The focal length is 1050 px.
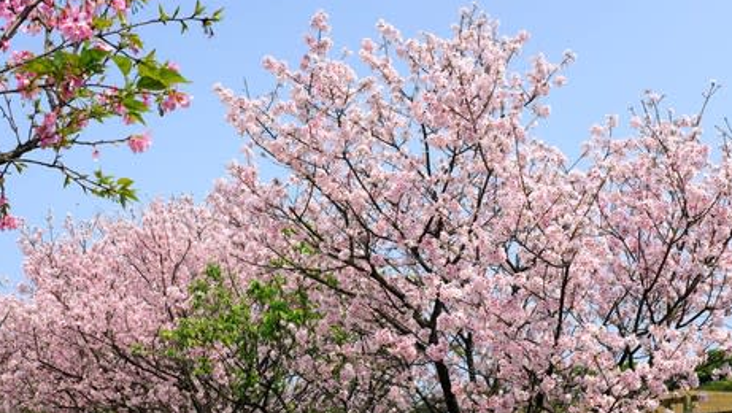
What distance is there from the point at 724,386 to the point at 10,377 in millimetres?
22994

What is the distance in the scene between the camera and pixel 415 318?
37.7 feet

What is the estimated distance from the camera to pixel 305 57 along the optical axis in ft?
40.3

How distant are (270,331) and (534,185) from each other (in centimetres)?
430

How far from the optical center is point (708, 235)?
1253 cm

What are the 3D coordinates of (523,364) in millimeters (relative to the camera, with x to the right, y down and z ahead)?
(1593, 1602, 10675)

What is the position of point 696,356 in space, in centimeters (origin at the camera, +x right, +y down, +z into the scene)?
(340, 154, 1088)

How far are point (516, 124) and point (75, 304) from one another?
1077cm

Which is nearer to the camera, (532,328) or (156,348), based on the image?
(532,328)

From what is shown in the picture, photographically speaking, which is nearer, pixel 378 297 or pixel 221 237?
pixel 378 297

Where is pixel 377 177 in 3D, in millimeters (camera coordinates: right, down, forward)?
(122, -324, 11597)

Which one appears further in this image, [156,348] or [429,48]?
[156,348]

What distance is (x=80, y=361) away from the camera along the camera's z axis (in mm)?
20646

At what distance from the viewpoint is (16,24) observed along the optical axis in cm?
577

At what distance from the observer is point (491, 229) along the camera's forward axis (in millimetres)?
11536

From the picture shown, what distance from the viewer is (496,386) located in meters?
11.6

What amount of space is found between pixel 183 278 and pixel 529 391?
10.1m

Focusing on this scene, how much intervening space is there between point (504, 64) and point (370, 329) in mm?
3634

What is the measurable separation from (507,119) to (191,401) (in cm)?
904

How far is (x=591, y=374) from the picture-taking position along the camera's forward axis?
36.1 feet

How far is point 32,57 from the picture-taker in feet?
18.4
